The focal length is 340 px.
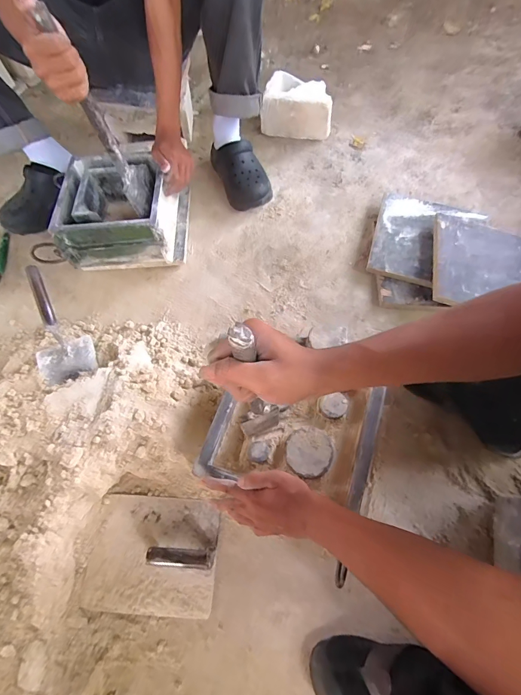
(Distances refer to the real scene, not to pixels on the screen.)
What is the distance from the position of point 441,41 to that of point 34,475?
182.6cm

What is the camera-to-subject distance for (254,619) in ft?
1.750

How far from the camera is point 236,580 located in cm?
55.5

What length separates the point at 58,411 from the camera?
60.8 cm

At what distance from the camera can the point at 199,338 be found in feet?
2.414

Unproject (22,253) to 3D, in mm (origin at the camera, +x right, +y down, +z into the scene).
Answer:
(-579, -227, 835)

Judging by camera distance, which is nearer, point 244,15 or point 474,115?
point 244,15

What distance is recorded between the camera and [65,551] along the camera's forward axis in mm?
546

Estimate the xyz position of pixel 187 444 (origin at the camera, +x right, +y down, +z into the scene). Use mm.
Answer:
(-129, 171, 603)

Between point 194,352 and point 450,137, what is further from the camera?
point 450,137

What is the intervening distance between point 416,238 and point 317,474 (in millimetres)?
598

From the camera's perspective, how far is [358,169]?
3.101ft

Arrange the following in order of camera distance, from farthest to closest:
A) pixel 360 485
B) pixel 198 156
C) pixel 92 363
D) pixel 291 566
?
pixel 198 156, pixel 92 363, pixel 291 566, pixel 360 485

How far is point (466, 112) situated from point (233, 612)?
4.626 feet

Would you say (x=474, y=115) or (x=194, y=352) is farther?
(x=474, y=115)

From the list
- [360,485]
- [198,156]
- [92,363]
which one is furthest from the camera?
[198,156]

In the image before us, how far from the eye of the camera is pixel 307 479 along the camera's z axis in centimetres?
50.9

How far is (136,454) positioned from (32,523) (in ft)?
0.562

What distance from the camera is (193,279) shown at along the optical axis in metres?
0.799

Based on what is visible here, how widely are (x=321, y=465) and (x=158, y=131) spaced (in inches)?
29.21

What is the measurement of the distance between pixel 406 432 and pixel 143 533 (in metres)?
0.501

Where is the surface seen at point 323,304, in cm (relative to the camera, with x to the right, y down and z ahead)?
(14.0, -9.6, 76.3)

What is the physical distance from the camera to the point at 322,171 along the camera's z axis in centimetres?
93.9
